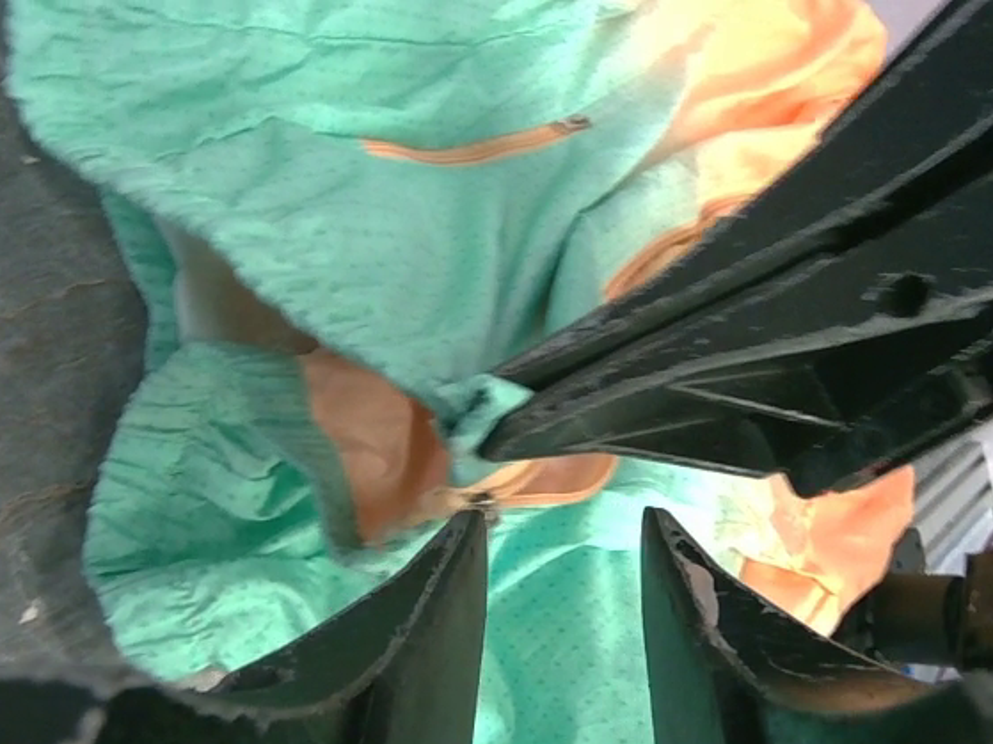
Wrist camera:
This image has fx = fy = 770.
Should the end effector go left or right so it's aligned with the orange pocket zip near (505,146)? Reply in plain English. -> In this image, the orange pocket zip near (505,146) sits on the gripper's left.
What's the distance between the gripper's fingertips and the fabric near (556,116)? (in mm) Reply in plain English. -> The separation between the fingertips and the fabric near (556,116) measures 278 mm.
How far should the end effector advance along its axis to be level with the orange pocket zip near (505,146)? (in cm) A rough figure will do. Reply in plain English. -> The along-axis distance from the fingertips to the orange pocket zip near (505,146) works out to 23 cm.
